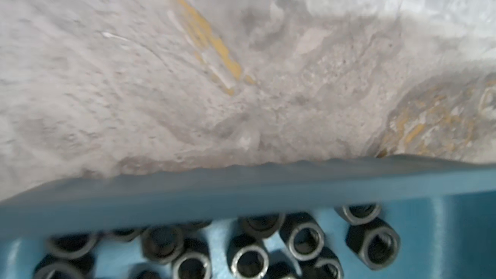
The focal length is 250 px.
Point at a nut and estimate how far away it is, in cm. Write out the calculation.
Position in the image: (374, 240)
Opposite edges: (359, 225), (393, 261)
Span in the image = √((393 - 359)² + (261 - 225)²) = 50 px
True span ≈ 2.3 cm
Depth = focal length · true span / span in the image = 250 · 2.3 / 50 = 11.5 cm
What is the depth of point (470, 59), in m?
0.130
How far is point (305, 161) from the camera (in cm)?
12.0
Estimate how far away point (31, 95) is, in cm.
10.2
